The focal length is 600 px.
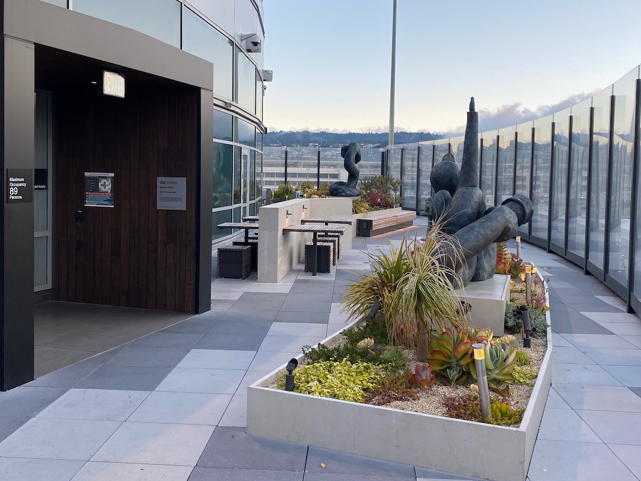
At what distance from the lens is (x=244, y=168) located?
16.8 metres

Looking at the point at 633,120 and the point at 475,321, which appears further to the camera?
the point at 633,120

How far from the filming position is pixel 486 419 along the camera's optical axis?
408 cm

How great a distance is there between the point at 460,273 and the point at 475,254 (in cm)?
29

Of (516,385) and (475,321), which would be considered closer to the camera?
(516,385)

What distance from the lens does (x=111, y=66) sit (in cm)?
637

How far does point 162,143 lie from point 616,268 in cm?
747

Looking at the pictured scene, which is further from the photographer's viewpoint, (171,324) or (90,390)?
(171,324)

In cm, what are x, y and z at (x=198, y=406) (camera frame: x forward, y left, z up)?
(495, 99, -135)

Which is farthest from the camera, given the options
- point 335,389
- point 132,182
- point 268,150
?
point 268,150

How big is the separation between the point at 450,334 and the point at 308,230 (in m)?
6.09

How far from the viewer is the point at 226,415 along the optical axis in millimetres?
4789

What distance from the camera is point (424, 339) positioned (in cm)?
566

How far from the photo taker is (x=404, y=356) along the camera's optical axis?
17.6ft

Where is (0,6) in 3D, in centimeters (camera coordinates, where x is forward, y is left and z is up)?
(476, 259, 189)

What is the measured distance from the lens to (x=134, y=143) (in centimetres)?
805

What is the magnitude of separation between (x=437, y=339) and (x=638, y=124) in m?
5.94

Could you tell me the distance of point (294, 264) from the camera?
1208cm

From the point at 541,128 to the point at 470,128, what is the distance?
31.4 feet

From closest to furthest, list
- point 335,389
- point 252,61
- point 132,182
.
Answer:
1. point 335,389
2. point 132,182
3. point 252,61

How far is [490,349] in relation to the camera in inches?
195

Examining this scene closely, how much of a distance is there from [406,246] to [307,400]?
266 cm

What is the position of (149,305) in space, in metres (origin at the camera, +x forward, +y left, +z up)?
(8.26, 2.33, -0.88)
